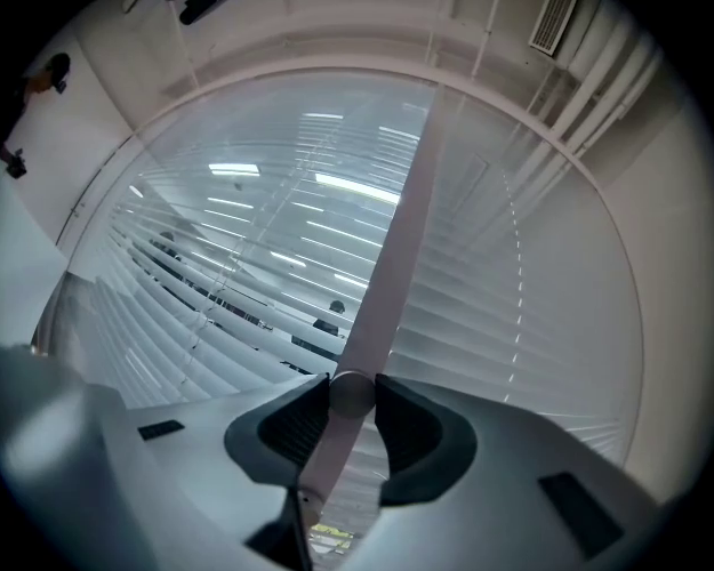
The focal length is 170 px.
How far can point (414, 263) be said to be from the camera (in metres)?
0.12

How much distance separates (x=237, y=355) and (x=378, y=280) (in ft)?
0.43

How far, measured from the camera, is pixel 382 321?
0.355ft

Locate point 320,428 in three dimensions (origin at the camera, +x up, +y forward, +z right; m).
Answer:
(-0.084, 0.082, -0.021)

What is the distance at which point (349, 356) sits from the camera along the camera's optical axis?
103 millimetres

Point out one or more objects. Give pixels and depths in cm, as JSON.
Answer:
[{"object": "small round knob", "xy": [352, 395], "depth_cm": 9.4}, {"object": "pale vertical frame strip", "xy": [395, 234], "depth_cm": 12.1}]

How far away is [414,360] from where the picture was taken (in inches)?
4.95

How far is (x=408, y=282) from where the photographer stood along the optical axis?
0.374 feet

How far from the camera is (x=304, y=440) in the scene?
0.07 m

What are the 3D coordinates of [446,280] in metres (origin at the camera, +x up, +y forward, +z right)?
(0.005, 0.151, 0.083)

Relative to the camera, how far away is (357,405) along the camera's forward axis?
94 mm

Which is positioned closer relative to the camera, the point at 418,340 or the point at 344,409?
the point at 344,409

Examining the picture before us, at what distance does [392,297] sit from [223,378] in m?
0.16

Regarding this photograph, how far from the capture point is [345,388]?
0.09 meters

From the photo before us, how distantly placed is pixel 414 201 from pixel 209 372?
22.9 cm

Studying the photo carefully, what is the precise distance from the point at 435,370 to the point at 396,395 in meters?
0.07
